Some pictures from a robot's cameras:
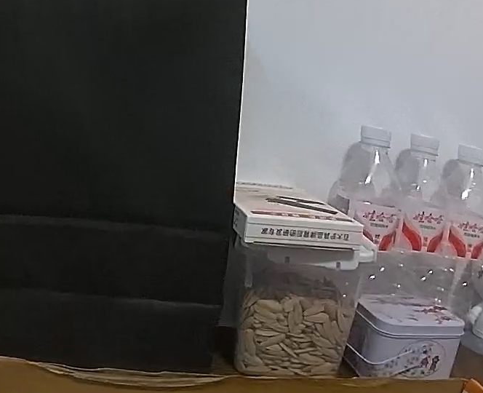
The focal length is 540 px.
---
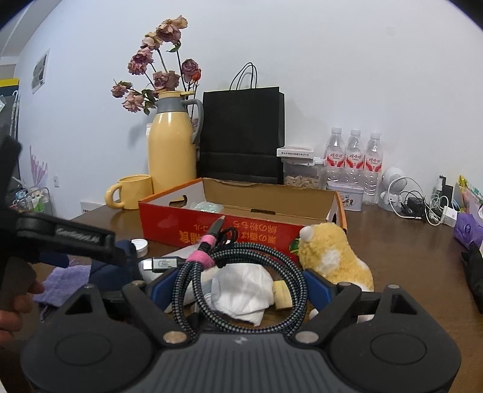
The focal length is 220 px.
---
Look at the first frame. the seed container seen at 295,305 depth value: 17.8 in
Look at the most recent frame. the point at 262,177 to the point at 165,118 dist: 12.8 in
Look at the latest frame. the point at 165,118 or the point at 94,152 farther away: The point at 94,152
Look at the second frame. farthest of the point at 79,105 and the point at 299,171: The point at 79,105
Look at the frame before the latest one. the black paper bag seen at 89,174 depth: 16.6 in
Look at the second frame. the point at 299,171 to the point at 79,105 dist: 51.6 in
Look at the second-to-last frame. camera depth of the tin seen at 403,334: 18.7 in
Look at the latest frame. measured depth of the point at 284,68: 24.2 in
